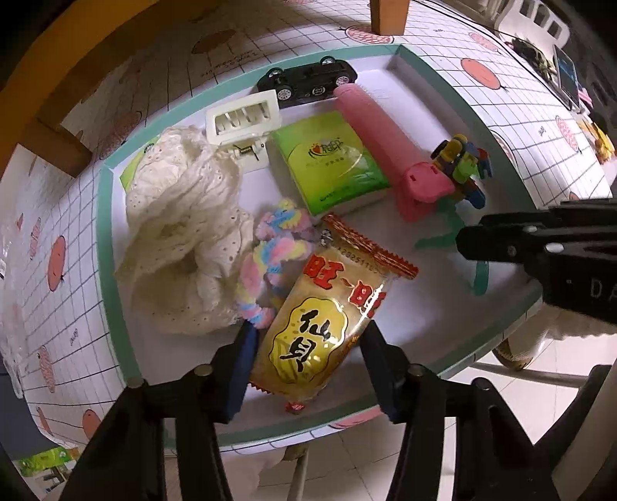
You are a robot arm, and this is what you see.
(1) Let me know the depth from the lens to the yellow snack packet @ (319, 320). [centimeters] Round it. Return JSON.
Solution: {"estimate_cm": 10}
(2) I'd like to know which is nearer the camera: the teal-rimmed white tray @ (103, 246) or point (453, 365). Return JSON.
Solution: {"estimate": "point (453, 365)"}
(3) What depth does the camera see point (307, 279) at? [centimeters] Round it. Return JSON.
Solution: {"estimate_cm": 10}
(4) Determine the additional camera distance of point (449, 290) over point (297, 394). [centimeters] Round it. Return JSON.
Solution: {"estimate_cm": 2}
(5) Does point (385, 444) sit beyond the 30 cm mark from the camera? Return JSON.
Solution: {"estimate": true}
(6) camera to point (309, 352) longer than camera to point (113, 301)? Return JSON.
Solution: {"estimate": false}
